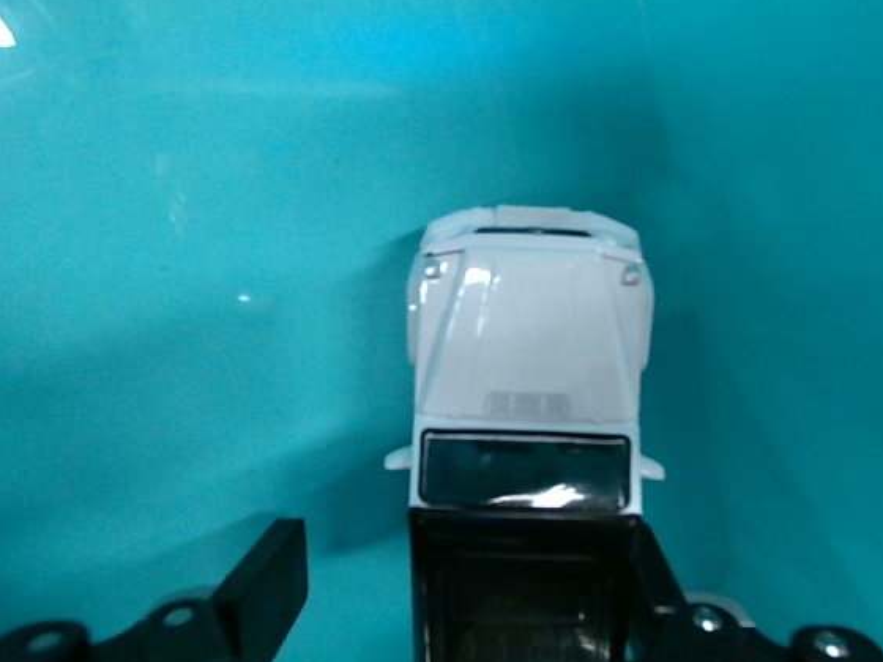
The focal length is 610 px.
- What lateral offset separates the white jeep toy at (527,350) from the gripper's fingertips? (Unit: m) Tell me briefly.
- 0.015 m right.
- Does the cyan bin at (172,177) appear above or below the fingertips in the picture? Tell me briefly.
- In the picture, the cyan bin at (172,177) is above the fingertips.
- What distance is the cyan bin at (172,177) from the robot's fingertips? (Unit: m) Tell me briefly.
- 0.114 m.
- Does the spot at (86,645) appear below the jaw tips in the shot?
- Yes.
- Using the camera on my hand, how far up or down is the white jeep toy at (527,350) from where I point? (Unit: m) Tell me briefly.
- A correction of 0.058 m up.
